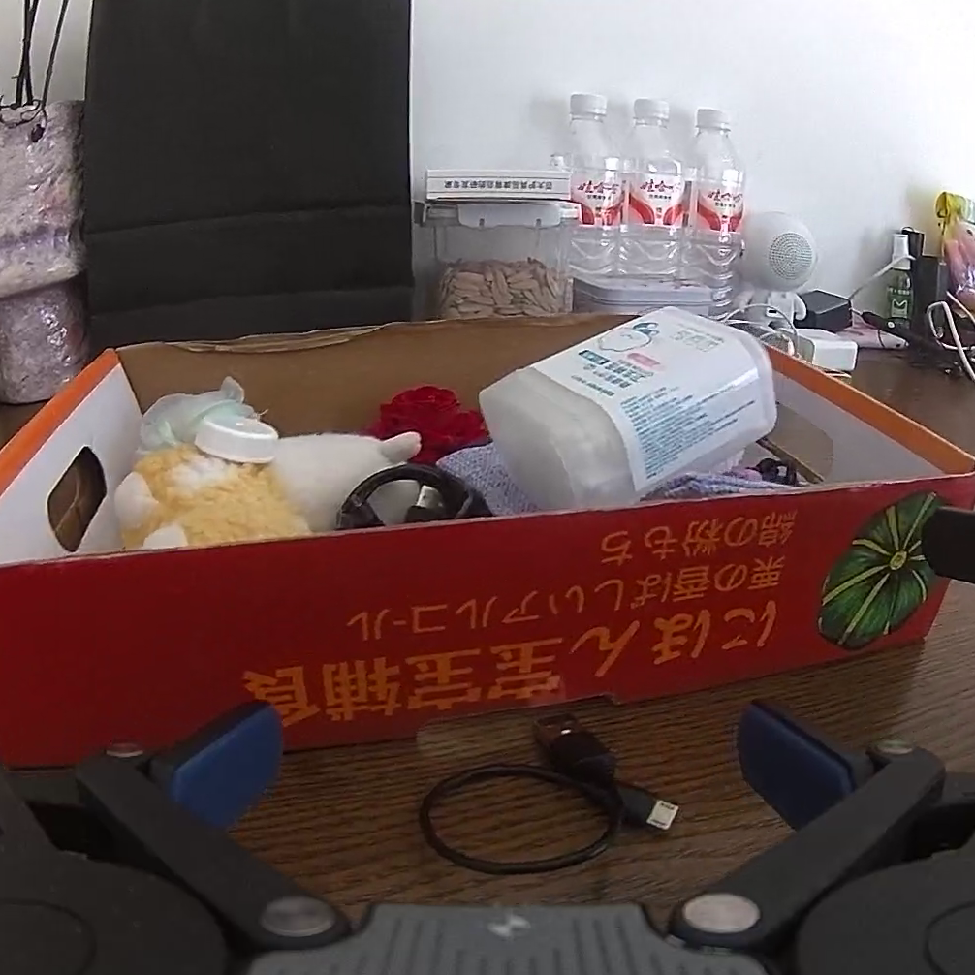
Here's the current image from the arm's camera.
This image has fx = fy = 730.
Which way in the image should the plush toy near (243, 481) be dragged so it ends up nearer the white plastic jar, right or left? right
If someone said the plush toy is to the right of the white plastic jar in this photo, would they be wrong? yes
